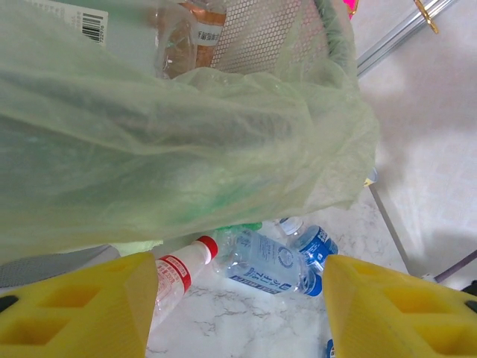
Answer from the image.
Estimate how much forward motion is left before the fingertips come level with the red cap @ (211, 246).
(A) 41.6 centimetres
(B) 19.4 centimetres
(B)
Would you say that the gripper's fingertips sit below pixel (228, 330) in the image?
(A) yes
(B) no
(B)
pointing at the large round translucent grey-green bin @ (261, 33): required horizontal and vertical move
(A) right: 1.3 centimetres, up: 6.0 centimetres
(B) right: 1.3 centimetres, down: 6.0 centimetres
(A)
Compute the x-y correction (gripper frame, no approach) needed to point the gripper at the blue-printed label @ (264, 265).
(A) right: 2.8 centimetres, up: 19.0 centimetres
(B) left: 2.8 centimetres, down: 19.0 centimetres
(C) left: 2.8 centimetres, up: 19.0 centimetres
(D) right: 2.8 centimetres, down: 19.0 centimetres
(D)
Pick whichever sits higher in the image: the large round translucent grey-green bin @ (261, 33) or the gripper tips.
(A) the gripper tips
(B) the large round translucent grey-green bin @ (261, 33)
(B)
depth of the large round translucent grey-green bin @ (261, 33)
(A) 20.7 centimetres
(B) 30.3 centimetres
(A)
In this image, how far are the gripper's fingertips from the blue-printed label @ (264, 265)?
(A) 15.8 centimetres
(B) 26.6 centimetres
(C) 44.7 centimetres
(B)
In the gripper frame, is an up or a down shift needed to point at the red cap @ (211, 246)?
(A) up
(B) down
(B)
